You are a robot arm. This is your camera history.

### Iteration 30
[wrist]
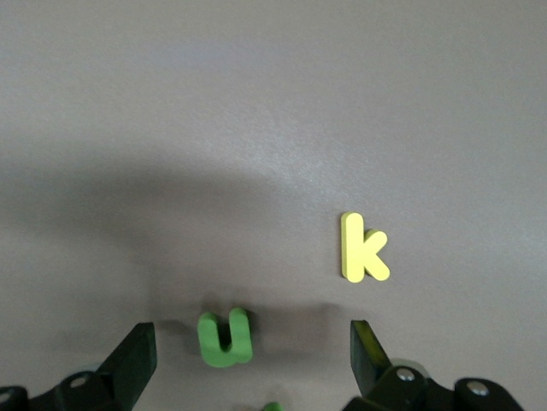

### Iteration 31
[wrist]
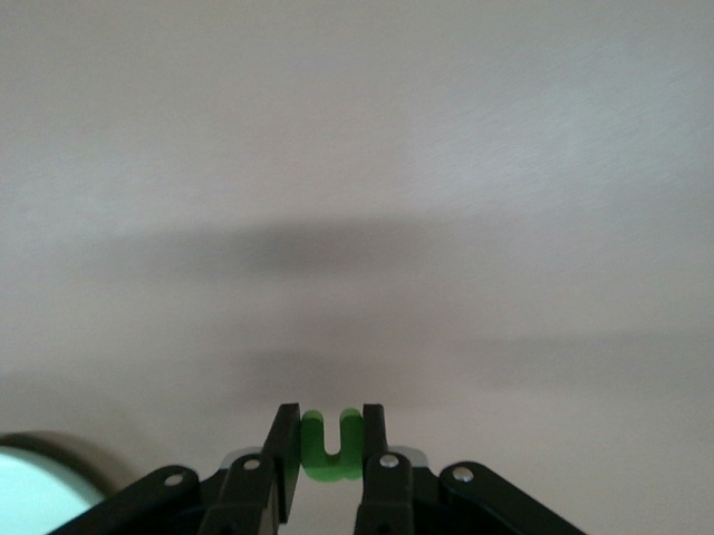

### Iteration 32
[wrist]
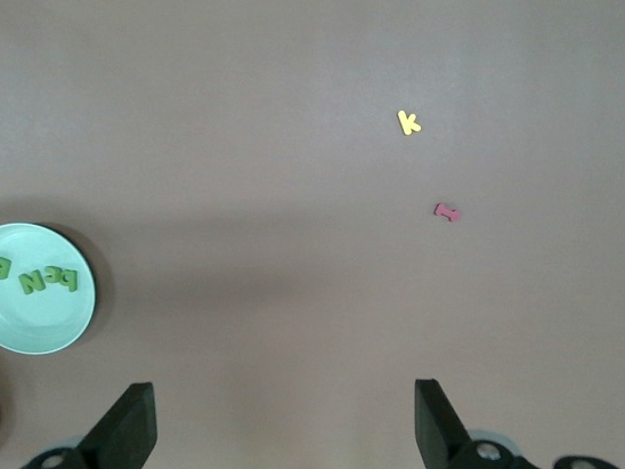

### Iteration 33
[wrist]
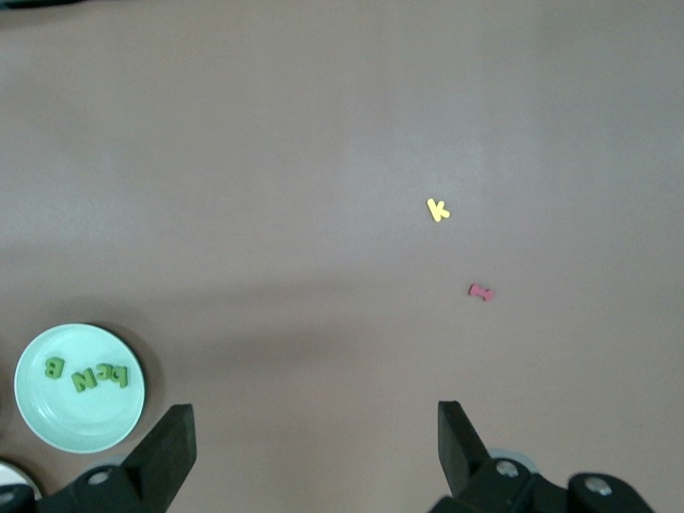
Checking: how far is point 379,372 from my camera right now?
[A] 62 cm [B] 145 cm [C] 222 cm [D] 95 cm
A

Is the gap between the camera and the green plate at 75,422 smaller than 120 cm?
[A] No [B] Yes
B

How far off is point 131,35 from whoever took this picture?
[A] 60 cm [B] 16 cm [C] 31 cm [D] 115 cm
A

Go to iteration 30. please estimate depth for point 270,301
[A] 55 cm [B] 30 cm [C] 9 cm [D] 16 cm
D

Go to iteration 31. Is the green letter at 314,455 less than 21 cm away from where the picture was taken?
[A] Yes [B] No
A

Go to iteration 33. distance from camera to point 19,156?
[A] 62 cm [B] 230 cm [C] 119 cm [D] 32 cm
A

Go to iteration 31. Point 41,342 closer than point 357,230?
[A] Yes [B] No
B

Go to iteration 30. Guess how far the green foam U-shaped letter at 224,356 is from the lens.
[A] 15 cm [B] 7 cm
A

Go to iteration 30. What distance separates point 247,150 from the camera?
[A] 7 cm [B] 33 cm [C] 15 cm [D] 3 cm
C

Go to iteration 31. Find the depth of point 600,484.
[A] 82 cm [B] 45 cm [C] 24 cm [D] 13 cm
C

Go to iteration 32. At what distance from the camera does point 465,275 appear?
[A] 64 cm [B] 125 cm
A

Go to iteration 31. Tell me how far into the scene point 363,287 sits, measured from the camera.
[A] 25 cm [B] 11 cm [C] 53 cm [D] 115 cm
A

